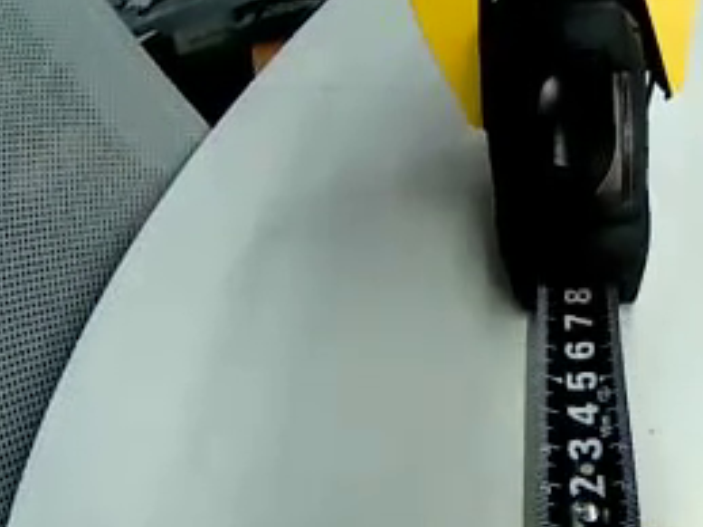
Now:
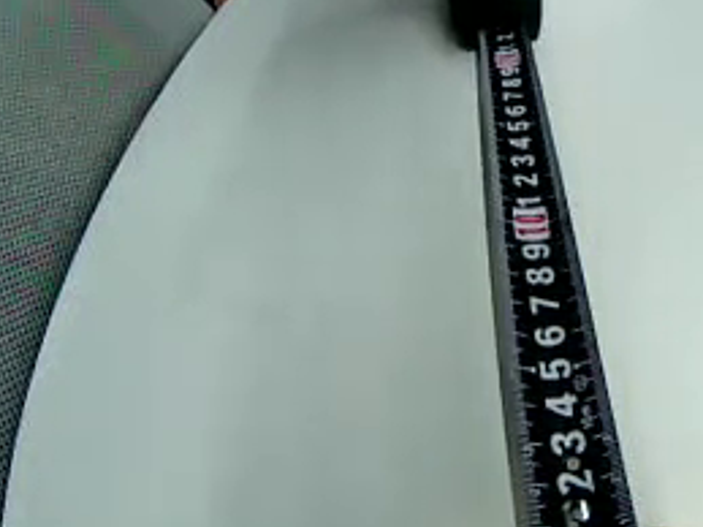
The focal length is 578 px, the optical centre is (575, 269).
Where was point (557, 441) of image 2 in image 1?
moved
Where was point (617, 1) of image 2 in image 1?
out of view
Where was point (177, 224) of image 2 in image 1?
[113, 512]
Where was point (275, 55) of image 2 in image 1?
[255, 233]
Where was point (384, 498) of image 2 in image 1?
out of view
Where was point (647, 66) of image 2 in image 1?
out of view
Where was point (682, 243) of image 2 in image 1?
out of view
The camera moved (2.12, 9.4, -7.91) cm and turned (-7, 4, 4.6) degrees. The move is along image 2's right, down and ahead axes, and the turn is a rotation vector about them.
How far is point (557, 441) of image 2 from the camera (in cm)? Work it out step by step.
Match in image 1: it moved, so can't triangulate
Depth ≈ 12.3 cm
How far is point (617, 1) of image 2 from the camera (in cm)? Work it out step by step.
Match in image 1: out of view, so can't triangulate
Depth ≈ 28.1 cm
